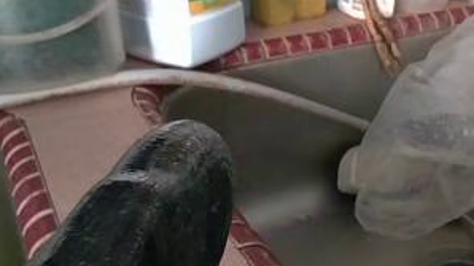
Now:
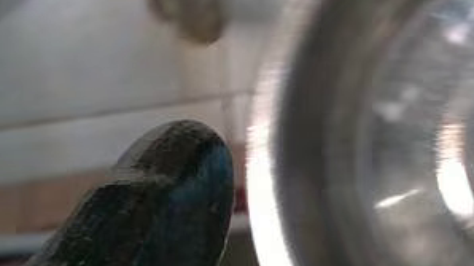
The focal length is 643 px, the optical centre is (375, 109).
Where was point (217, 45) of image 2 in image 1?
out of view
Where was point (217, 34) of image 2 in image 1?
out of view
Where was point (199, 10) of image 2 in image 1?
out of view
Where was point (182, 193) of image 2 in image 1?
on the gripper
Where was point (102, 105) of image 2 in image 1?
out of view
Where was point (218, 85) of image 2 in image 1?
out of view
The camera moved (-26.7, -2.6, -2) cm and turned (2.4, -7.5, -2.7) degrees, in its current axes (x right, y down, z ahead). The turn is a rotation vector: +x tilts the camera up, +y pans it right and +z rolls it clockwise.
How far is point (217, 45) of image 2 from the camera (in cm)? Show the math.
Match in image 1: out of view, so can't triangulate
Depth by eye ≈ 43.3 cm
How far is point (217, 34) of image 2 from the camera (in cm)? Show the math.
Match in image 1: out of view, so can't triangulate
Depth by eye ≈ 36.0 cm
